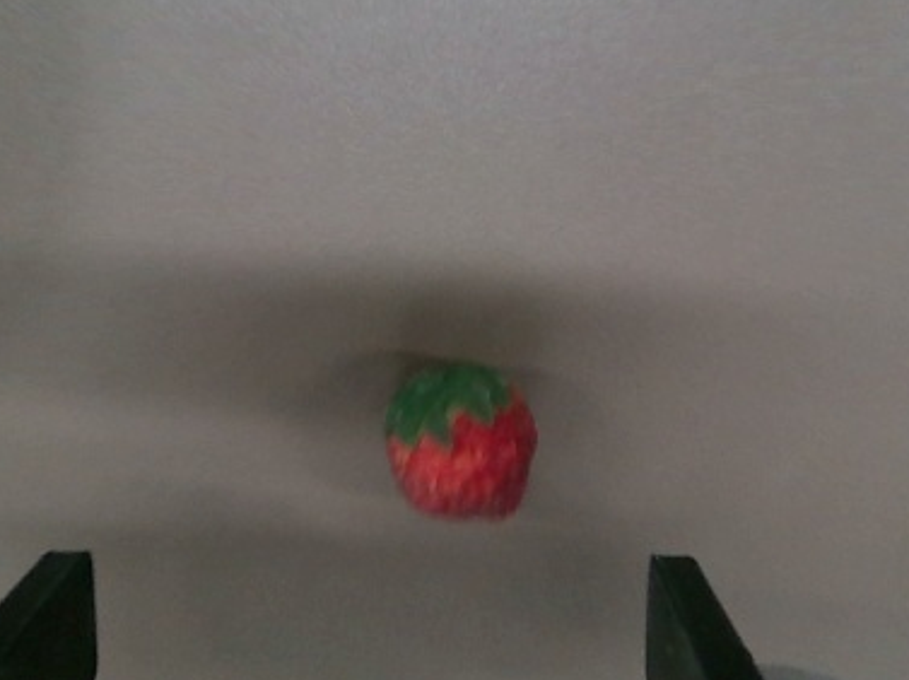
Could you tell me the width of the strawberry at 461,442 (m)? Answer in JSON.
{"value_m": 0.031}
